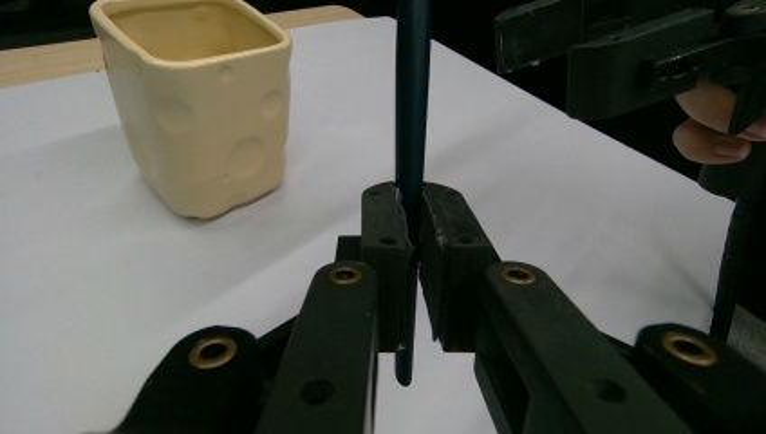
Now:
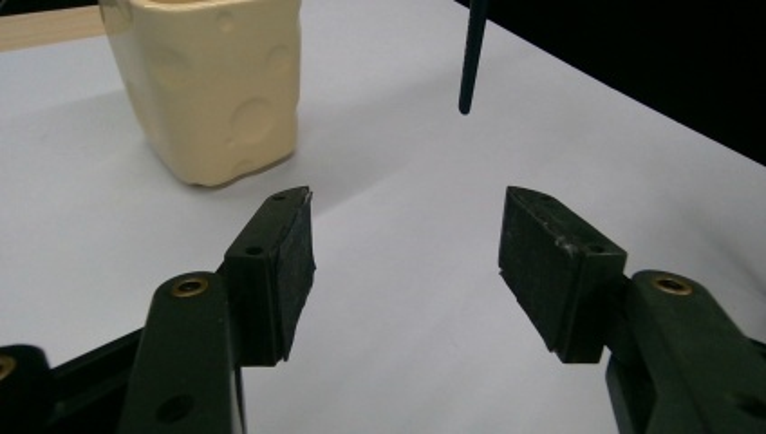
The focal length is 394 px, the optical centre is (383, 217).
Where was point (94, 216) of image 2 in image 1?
[95, 248]
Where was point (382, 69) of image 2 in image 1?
[361, 102]
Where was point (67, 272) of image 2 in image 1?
[71, 303]
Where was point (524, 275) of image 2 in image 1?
on the gripper
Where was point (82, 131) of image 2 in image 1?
[78, 166]
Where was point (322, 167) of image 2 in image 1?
[309, 197]
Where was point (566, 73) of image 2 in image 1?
[530, 103]
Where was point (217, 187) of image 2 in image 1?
[211, 219]
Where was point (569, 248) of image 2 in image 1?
on the gripper
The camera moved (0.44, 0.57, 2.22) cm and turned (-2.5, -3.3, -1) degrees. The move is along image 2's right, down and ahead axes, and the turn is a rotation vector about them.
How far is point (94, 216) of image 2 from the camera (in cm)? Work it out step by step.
Match in image 1: (95, 248)
Lens distortion: small
With the camera's turn undone = (95, 248) rotated by (2.5, 3.3, 1) degrees = (129, 225)
Shift in x = 129 - 94 = 35 px
Pixels from centre = 129 - 383 = -254 px
Depth = (focal length · move right - pixels from centre · move ahead) / shift = (394 · 0.44 - (-254) · 2.22) / 35 = (173.36 - (-563.88)) / 35 = 737.24 / 35 = 21.1 cm
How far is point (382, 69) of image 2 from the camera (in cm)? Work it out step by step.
Match in image 1: (361, 102)
Lens distortion: small
With the camera's turn undone = (361, 102) rotated by (2.5, 3.3, 1) degrees = (386, 83)
Shift in y = 83 - 69 = 14 px
Pixels from centre = 83 - 217 = -134 px
Depth = (focal length · move down - pixels from centre · move ahead) / shift = (394 · 0.57 - (-134) · 2.22) / 14 = (224.58 - (-297.48)) / 14 = 522.06 / 14 = 37.3 cm
